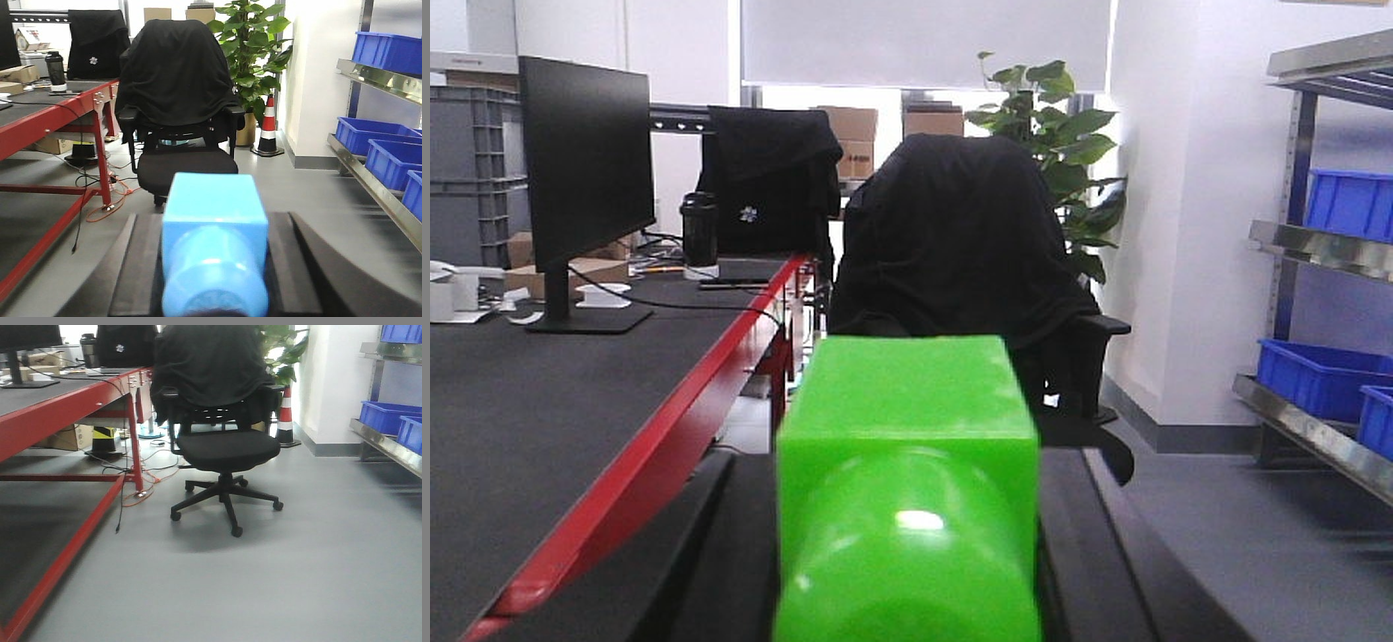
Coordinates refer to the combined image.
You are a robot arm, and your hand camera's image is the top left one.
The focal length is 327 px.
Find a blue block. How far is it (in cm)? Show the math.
Pixel: (214, 231)
Opposite edges: (161, 244), (268, 244)
Span in the image = 268 - 161 = 107 px
Real span ~ 2.9 cm
Depth = focal length * real span / span in the image = 327 * 2.9 / 107 = 8.9 cm
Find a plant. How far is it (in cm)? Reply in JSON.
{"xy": [250, 39], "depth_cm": 263.3}
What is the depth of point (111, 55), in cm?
211.3
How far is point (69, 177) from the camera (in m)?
2.538
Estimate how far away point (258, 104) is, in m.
2.788
